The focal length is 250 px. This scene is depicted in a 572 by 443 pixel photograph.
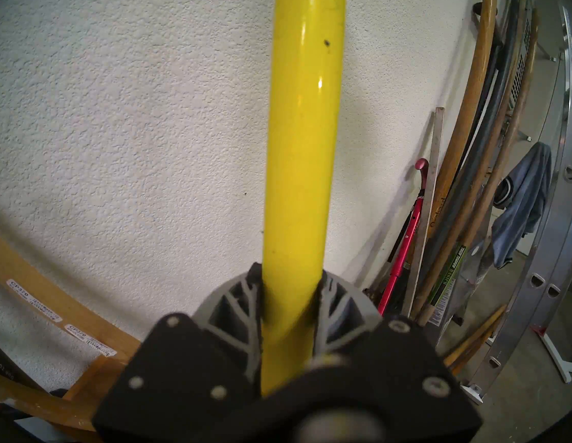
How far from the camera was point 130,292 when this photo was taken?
279 mm

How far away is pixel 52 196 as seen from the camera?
18.2 centimetres

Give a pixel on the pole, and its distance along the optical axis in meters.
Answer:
(301,132), 0.095 meters

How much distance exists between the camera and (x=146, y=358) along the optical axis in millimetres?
64

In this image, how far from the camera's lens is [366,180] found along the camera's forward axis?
0.477 meters

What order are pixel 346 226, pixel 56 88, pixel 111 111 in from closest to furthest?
pixel 56 88
pixel 111 111
pixel 346 226

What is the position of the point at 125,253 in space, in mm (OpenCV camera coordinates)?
(-171, 35, 252)

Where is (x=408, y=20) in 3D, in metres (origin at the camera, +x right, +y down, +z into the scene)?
(0.198, -0.320, 0.333)

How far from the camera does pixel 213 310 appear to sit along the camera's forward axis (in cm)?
9.0

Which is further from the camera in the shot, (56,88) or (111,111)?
(111,111)

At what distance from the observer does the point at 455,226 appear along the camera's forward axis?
0.666m

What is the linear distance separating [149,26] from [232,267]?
30.3 cm

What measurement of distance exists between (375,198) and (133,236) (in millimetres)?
467

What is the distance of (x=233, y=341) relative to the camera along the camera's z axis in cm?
7.7

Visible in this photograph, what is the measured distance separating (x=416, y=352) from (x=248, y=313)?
59mm

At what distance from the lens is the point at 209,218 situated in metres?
0.298

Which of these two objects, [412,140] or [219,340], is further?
[412,140]

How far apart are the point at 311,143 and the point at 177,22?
0.606ft
